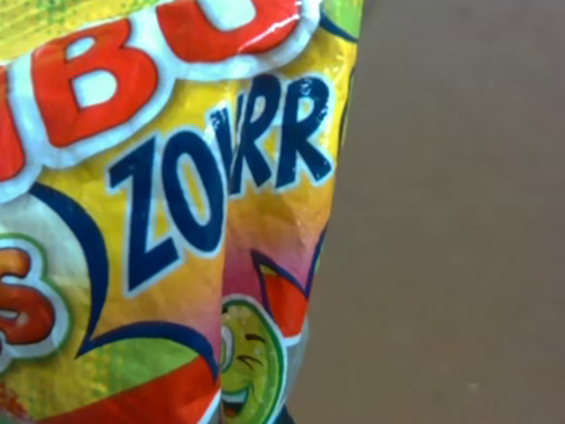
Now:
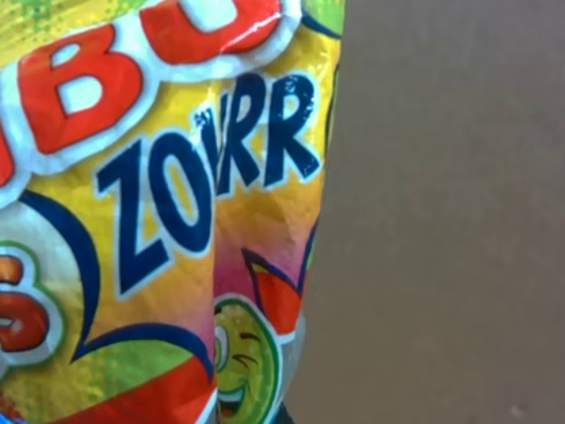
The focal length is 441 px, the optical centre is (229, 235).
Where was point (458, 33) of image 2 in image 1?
[429, 89]
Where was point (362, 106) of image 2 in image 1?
[352, 146]
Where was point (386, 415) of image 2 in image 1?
[372, 390]
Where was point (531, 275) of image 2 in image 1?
[489, 274]
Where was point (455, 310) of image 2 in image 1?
[428, 304]
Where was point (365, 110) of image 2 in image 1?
[354, 149]
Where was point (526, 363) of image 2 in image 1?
[485, 344]
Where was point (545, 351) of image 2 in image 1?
[500, 333]
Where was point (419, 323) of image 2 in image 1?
[398, 315]
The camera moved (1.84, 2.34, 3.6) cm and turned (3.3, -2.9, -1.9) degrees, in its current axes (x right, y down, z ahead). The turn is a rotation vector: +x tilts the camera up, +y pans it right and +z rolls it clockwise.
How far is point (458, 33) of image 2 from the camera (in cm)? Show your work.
In image 1: (429, 89)
Lens distortion: small
Without the rotation = (429, 89) rotated by (-3.3, 2.9, 1.9) degrees = (457, 121)
Disparity in y = 121 - 33 = 88 px
Pixels from centre = 121 - 235 = -114 px
Depth = (focal length * move down - pixels from centre * move ahead) / disparity = (441 * 2.34 - (-114) * 3.6) / 88 = (1031.94 - (-410.4)) / 88 = 1442.34 / 88 = 16.4 cm
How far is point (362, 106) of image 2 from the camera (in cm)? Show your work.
In image 1: (352, 146)
Lens distortion: small
Without the rotation = (352, 146) rotated by (-3.3, 2.9, 1.9) degrees = (378, 175)
Disparity in y = 175 - 106 = 69 px
Pixels from centre = 175 - 235 = -60 px
Depth = (focal length * move down - pixels from centre * move ahead) / disparity = (441 * 2.34 - (-60) * 3.6) / 69 = (1031.94 - (-216)) / 69 = 1247.94 / 69 = 18.1 cm
